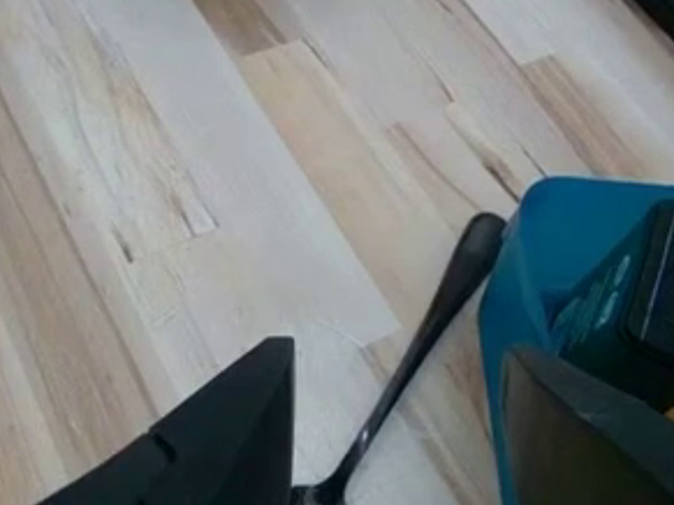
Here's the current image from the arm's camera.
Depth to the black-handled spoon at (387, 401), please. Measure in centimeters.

About 27.6 centimeters.

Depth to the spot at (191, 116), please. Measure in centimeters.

About 32.8 centimeters.

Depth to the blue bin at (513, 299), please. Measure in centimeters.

About 25.1 centimeters.

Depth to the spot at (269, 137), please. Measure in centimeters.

About 33.1 centimeters.

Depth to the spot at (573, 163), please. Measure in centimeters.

About 35.3 centimeters.

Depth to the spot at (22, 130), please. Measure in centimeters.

About 31.1 centimeters.

